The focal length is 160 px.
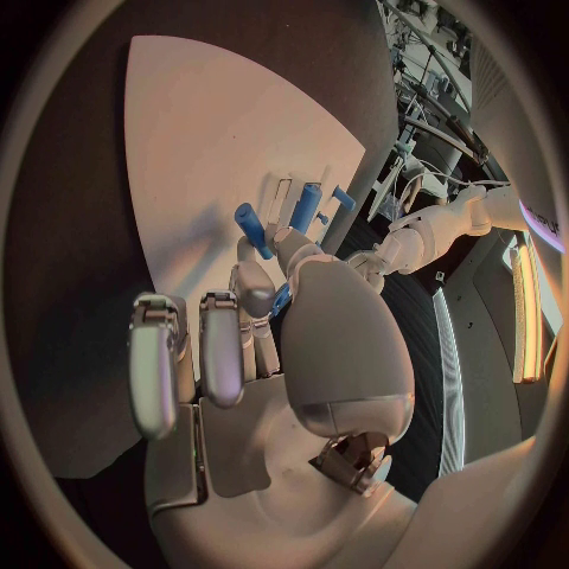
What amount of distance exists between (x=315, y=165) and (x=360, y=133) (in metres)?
0.14

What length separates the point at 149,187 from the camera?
0.215ft

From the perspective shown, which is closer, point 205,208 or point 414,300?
point 205,208

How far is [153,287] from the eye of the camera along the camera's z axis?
104 mm

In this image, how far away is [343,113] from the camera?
0.15 meters

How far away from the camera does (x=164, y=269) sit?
4.10 inches

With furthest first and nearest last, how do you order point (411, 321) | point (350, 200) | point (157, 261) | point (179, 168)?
point (411, 321) > point (350, 200) > point (157, 261) > point (179, 168)

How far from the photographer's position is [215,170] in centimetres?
9.3

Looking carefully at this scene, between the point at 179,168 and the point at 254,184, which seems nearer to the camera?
the point at 179,168

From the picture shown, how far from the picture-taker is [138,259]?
0.08 meters

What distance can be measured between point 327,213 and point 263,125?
0.793 ft

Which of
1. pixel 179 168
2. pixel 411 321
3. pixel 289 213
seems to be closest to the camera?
pixel 179 168

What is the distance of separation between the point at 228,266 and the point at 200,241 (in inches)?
2.08

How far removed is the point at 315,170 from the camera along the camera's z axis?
0.18 metres

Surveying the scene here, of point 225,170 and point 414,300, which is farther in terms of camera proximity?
point 414,300

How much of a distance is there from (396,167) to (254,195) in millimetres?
1737

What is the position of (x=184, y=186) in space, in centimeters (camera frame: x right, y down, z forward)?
(-6.0, -4.9, 8.3)

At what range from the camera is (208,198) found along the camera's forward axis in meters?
0.10

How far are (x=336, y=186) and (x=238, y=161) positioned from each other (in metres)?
0.21

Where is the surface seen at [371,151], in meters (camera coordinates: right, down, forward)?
(0.229, -0.265, 0.308)

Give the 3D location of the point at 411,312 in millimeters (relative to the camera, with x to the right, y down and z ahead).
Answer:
(1674, 294, 1605)

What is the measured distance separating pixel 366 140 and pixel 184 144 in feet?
1.13

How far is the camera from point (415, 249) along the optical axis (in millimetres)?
279
